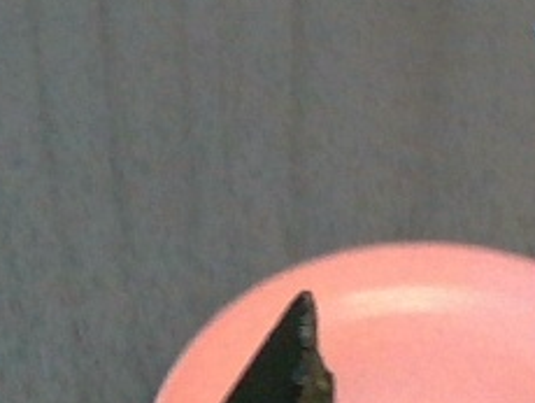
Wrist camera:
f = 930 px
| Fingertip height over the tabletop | 7.8 inches. |
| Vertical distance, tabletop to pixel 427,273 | 0.9 inches. |
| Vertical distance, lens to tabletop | 10.6 inches. |
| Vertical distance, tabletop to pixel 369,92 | 0.0 inches. |
